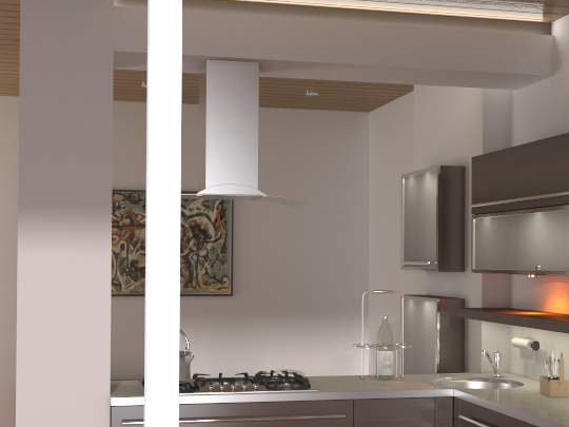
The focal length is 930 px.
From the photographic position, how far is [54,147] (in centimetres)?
410

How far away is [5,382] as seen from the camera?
6.81 metres

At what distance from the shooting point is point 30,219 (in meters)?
4.06

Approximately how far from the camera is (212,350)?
7.16 m

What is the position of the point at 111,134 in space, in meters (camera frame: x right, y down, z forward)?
(-0.77, -0.35, 4.16)

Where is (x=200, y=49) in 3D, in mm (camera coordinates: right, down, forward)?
(-380, -744, 4267)

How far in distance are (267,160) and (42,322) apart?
3511 mm

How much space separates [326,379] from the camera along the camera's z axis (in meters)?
4.72

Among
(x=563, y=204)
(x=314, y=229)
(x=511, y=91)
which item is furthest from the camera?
(x=314, y=229)

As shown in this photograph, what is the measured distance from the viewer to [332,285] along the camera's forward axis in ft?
24.3

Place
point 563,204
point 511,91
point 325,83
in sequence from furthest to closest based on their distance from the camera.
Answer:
point 325,83 > point 511,91 > point 563,204

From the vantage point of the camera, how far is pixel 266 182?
24.0ft

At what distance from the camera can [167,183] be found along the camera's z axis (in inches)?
30.8

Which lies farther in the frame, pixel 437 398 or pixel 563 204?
pixel 437 398

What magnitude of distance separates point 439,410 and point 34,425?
1846 millimetres

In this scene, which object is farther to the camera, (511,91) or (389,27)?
(511,91)

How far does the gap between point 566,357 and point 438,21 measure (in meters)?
1.74

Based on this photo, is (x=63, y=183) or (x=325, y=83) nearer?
(x=63, y=183)

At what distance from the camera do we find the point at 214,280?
7172mm

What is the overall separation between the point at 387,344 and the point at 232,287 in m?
2.67

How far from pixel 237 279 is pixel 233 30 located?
3.22m

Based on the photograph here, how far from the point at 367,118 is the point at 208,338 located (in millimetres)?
2162

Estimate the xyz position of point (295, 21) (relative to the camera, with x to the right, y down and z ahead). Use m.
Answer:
(0.05, -0.89, 4.37)
